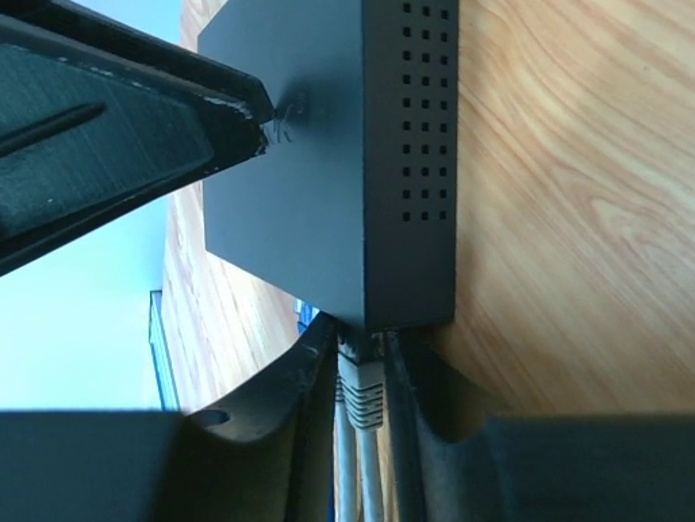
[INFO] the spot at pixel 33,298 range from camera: 24 inches.
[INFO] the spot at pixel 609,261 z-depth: 3 inches.
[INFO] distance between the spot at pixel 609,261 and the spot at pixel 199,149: 3 inches.
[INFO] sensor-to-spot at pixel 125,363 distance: 29 inches.
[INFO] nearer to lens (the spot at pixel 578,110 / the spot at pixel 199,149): The spot at pixel 578,110.
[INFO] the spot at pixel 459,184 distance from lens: 5 inches.
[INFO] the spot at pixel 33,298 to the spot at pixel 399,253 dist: 24 inches.
